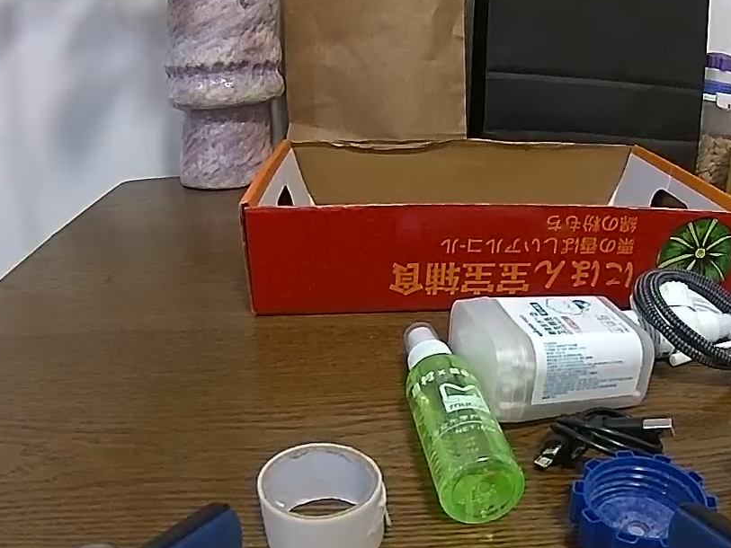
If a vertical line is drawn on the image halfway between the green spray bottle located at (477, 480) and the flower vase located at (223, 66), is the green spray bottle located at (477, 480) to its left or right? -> Right.
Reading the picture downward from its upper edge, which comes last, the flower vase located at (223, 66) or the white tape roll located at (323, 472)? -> The white tape roll.
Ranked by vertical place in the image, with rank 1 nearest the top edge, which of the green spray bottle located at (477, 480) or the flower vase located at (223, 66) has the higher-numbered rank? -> The green spray bottle.
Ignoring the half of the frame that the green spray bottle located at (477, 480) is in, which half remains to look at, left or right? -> Left.
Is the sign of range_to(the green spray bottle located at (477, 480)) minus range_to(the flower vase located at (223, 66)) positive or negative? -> Negative.
